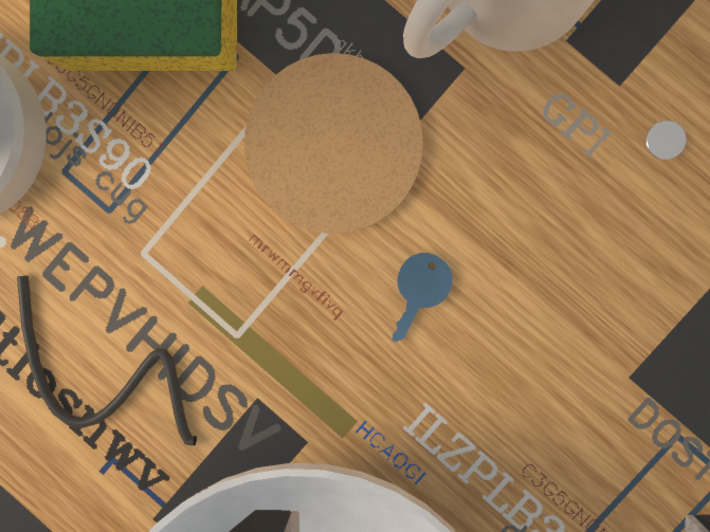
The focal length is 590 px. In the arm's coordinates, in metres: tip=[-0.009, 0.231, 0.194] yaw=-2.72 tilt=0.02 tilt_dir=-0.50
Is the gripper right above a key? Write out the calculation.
Key: pixel (421, 287)
Where the gripper would land: (436, 334)
Error right in the image ≈ -0.007 m
Error up in the image ≈ 0.023 m
Image right, in the arm's axes = (cos(yaw), sin(yaw)) = (cos(-2.72), sin(-2.72)) = (-0.912, -0.409)
Image up, in the arm's axes = (-sin(yaw), cos(yaw)) = (0.409, -0.912)
Move = error right * image right + error up * image up = -0.007 * (-0.912, -0.409) + 0.023 * (0.409, -0.912) = (0.016, -0.018) m
Goal = tip + move = (-0.009, 0.231) + (0.016, -0.018) = (0.007, 0.213) m
Distance to move = sqrt(0.016^2 + (-0.018)^2) = 0.024 m
Lined up (within 0.02 m)? 0.024 >= 0.02, so no
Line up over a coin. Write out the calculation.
Coin: pixel (666, 140)
Where the gripper would land: (436, 334)
Error right in the image ≈ 0.108 m
Error up in the image ≈ 0.091 m
Image right, in the arm's axes = (cos(yaw), sin(yaw)) = (cos(-2.72), sin(-2.72)) = (-0.912, -0.409)
Image up, in the arm's axes = (-sin(yaw), cos(yaw)) = (0.409, -0.912)
Move = error right * image right + error up * image up = 0.108 * (-0.912, -0.409) + 0.091 * (0.409, -0.912) = (-0.061, -0.127) m
Goal = tip + move = (-0.009, 0.231) + (-0.061, -0.127) = (-0.070, 0.104) m
Distance to move = sqrt((-0.061)^2 + (-0.127)^2) = 0.141 m
Already lined up (within 0.02 m)? 0.141 >= 0.02, so no
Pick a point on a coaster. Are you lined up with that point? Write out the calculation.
Coaster: pixel (333, 143)
Where the gripper would land: (436, 334)
Error right in the image ≈ -0.048 m
Error up in the image ≈ 0.093 m
Image right, in the arm's axes = (cos(yaw), sin(yaw)) = (cos(-2.72), sin(-2.72)) = (-0.912, -0.409)
Image up, in the arm's axes = (-sin(yaw), cos(yaw)) = (0.409, -0.912)
Move = error right * image right + error up * image up = -0.048 * (-0.912, -0.409) + 0.093 * (0.409, -0.912) = (0.082, -0.065) m
Goal = tip + move = (-0.009, 0.231) + (0.082, -0.065) = (0.073, 0.166) m
Distance to move = sqrt(0.082^2 + (-0.065)^2) = 0.105 m
Lined up (within 0.02 m)? 0.105 >= 0.02, so no
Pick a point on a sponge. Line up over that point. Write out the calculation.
Sponge: pixel (134, 15)
Where the gripper would land: (436, 334)
Error right in the image ≈ -0.132 m
Error up in the image ≈ 0.147 m
Image right, in the arm's axes = (cos(yaw), sin(yaw)) = (cos(-2.72), sin(-2.72)) = (-0.912, -0.409)
Image up, in the arm's axes = (-sin(yaw), cos(yaw)) = (0.409, -0.912)
Move = error right * image right + error up * image up = -0.132 * (-0.912, -0.409) + 0.147 * (0.409, -0.912) = (0.181, -0.080) m
Goal = tip + move = (-0.009, 0.231) + (0.181, -0.080) = (0.172, 0.151) m
Distance to move = sqrt(0.181^2 + (-0.080)^2) = 0.198 m
Already lined up (within 0.02 m)? 0.198 >= 0.02, so no
